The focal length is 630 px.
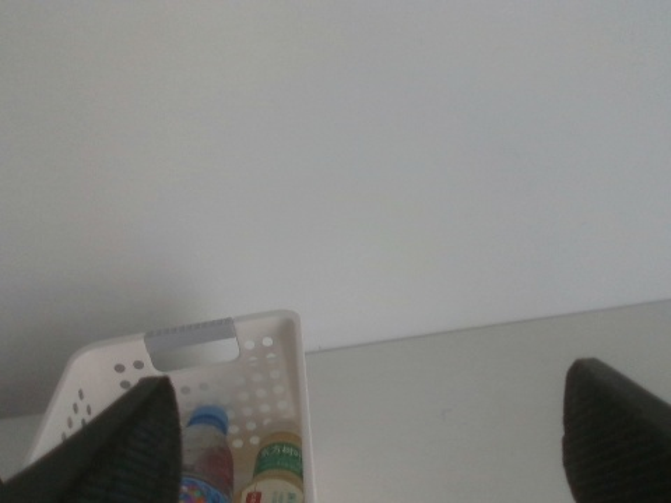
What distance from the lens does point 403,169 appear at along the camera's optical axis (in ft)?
1.95

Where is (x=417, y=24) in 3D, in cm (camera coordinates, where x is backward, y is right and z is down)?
(-52.6, 6.8, -18.9)

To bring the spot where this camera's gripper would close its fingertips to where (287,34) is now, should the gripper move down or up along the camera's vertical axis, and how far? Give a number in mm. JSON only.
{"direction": "up", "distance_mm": 211}

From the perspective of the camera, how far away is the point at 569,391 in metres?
0.11

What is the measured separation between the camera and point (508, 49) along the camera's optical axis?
54.0cm

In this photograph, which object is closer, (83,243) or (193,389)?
(193,389)

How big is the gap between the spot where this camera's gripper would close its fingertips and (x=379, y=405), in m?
0.51

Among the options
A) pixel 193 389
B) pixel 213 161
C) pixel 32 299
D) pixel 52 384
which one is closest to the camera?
pixel 193 389

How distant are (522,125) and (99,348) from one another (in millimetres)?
412

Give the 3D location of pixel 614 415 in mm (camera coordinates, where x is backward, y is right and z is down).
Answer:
(-96, 43, 25)

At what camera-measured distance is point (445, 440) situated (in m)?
0.56

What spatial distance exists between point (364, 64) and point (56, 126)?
27.2 centimetres

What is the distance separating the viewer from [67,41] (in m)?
0.52

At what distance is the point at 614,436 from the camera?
96mm

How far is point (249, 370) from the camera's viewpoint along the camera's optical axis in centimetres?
52.1

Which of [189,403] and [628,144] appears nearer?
[189,403]

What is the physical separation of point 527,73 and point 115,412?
52.6 cm

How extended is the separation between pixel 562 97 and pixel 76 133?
43.1 cm

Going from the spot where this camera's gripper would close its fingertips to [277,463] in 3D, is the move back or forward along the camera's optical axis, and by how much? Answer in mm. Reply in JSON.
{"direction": "forward", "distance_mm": 361}

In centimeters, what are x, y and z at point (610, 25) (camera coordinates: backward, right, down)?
(-53.4, 23.3, -19.2)

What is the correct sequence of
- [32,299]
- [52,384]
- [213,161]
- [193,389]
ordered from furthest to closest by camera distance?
[52,384]
[32,299]
[213,161]
[193,389]

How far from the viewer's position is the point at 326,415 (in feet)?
2.01

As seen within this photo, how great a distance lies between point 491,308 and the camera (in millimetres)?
678

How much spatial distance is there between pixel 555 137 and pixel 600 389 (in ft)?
1.72

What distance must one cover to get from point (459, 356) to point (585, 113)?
0.27 m

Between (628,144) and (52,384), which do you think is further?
(52,384)

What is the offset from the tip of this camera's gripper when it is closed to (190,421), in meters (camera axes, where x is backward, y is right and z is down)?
(-0.395, -0.124, 0.105)
